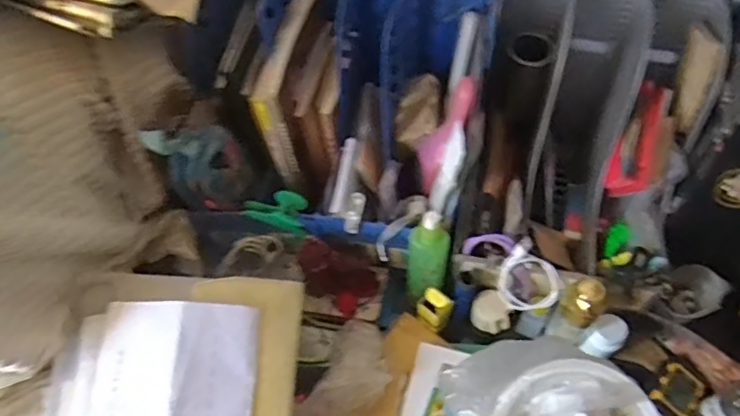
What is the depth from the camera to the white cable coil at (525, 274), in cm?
65.9
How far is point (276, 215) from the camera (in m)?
0.659
